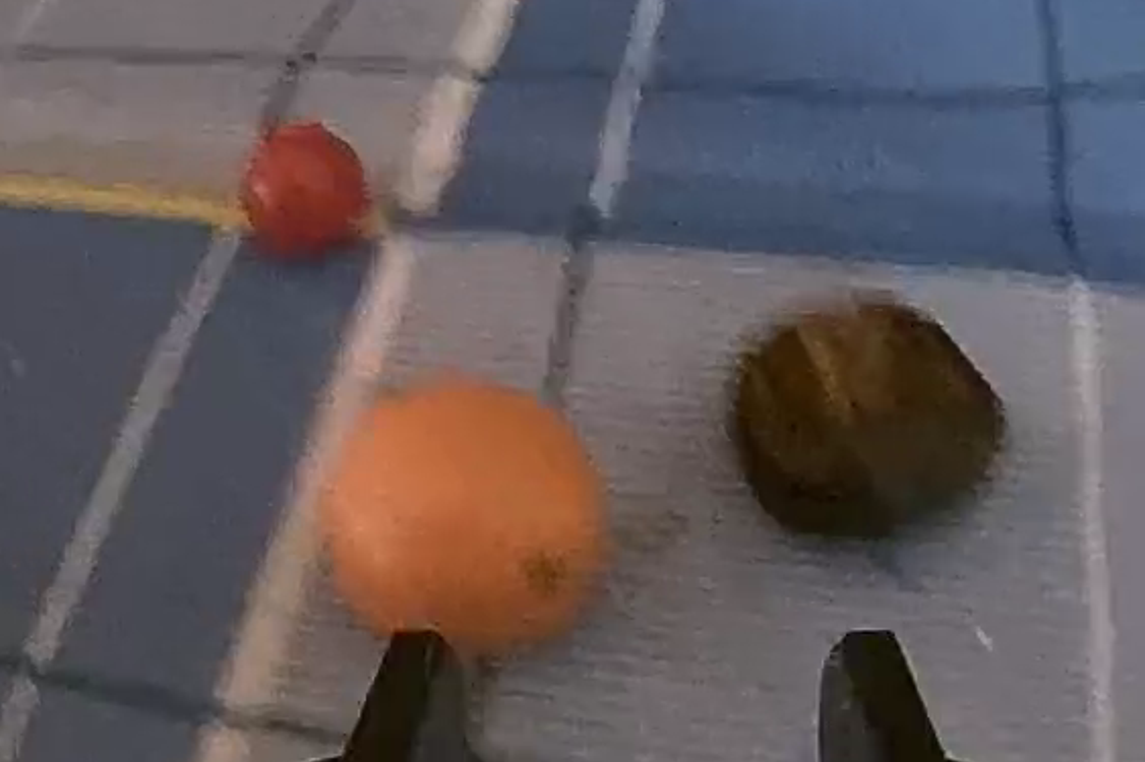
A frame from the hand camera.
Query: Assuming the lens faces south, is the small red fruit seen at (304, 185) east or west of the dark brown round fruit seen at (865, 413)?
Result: east
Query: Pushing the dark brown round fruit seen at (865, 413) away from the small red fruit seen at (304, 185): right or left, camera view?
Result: right
